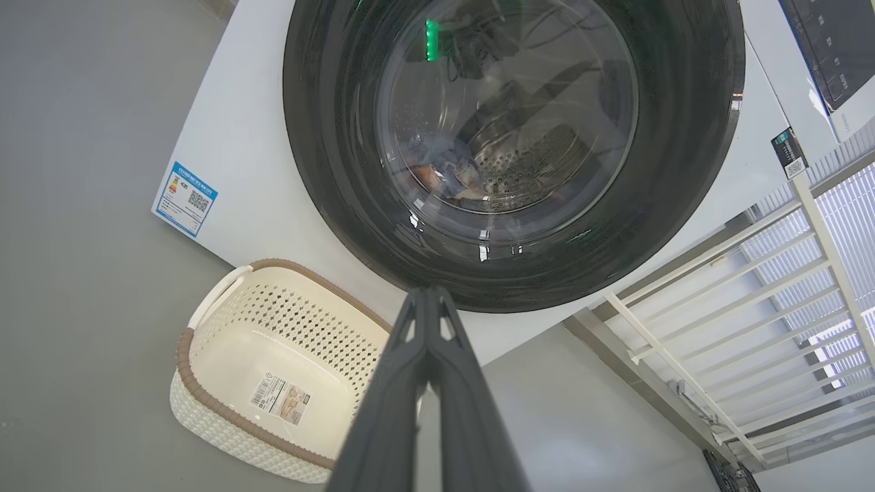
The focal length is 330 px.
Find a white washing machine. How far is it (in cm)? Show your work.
Location: (599, 158)
Edge pixels: (160, 182), (784, 182)
Apparent span = 784 - 160 = 624 px
Actual span ≈ 80.5 cm
Depth = focal length × actual span / apparent span = 330 × 80.5 / 624 = 42.6 cm
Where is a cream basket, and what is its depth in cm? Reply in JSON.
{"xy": [284, 340], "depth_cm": 52.7}
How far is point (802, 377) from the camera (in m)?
1.265
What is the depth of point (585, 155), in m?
0.399
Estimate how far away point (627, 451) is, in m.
1.100
